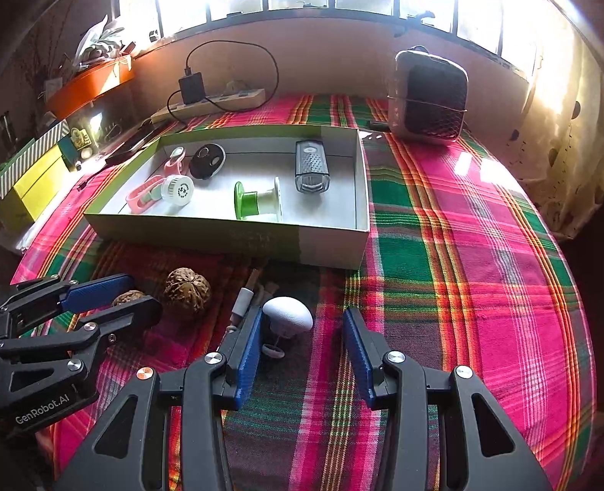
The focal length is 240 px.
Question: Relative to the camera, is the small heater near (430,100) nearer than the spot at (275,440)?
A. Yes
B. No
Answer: B

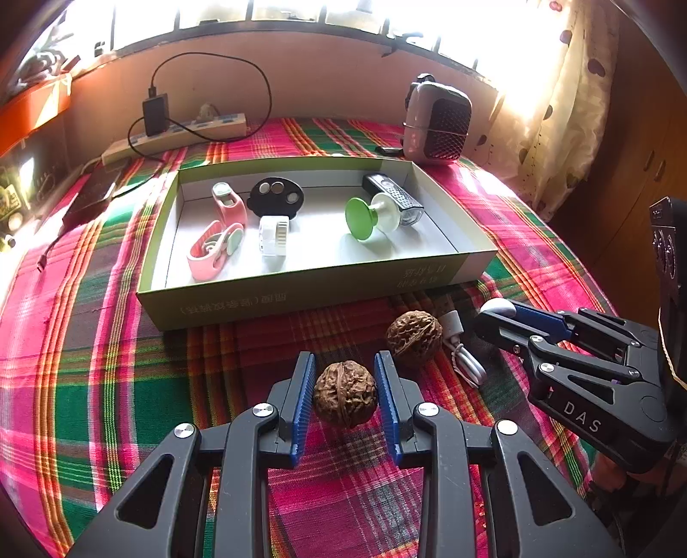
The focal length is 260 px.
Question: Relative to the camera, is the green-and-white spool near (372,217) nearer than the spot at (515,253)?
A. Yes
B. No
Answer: A

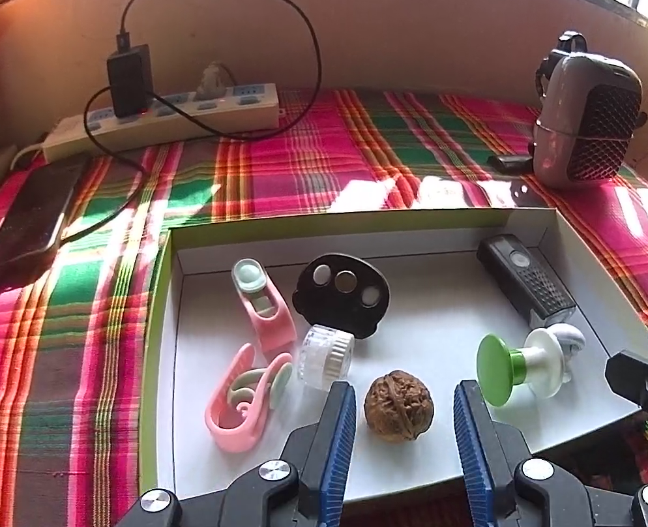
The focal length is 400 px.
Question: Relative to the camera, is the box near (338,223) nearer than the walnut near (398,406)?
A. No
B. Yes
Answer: A

